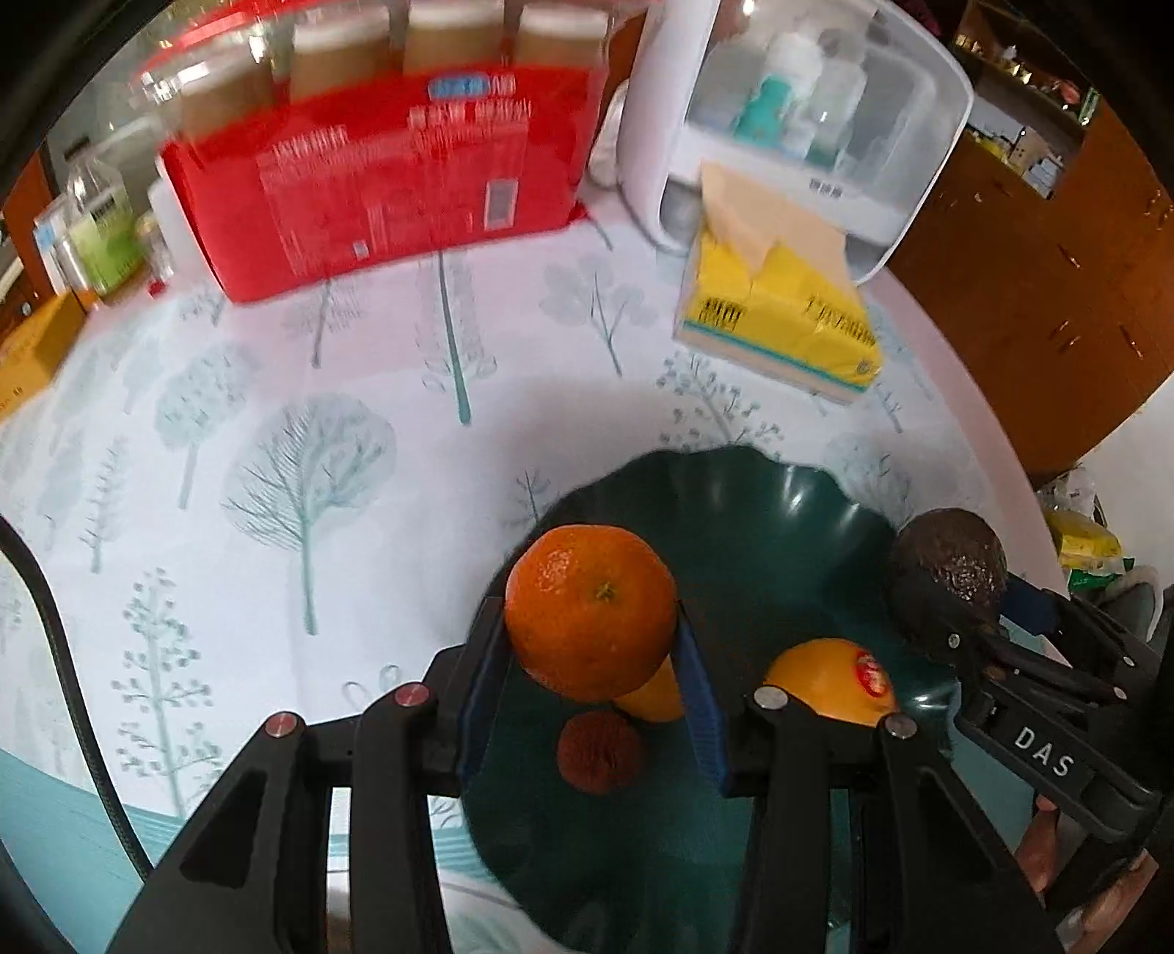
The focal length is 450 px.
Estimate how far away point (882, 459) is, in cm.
25.7
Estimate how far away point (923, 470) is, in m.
0.262
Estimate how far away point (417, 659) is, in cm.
16.5
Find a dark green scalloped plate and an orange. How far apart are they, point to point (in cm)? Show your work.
Dark green scalloped plate: pixel (637, 869), depth ≈ 13.1 cm
Orange: pixel (588, 594), depth ≈ 9.7 cm
Offset in the image plane ≈ 12.5 cm
Depth offset = 13.1 - 9.7 = 3.4 cm
Straight-line distance = √(offset in the image plane² + depth offset²) = √(12.5² + 3.4²) = 13.0 cm
